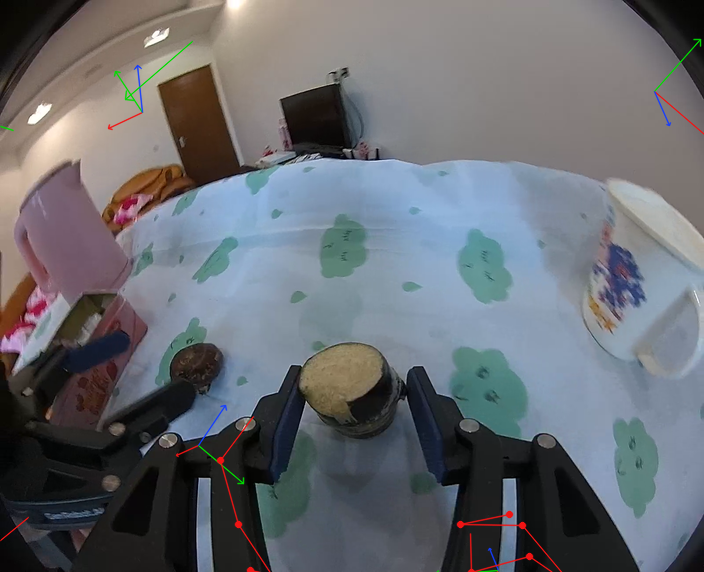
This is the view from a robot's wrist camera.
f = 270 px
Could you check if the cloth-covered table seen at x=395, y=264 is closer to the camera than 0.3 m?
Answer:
yes
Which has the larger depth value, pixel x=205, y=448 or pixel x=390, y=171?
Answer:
pixel x=390, y=171
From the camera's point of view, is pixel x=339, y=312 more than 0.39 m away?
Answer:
no
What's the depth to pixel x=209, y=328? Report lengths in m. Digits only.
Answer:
0.199
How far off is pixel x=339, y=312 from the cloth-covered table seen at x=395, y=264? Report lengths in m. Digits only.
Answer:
0.063
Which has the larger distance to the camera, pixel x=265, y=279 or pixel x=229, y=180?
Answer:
pixel x=229, y=180
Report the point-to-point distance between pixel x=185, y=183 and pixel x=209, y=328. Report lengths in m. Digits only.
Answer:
3.459
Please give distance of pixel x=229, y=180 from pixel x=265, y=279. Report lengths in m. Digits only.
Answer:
0.170
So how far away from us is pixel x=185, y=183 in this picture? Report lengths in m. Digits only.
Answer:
2.607
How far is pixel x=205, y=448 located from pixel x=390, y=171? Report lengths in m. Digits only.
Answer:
0.253
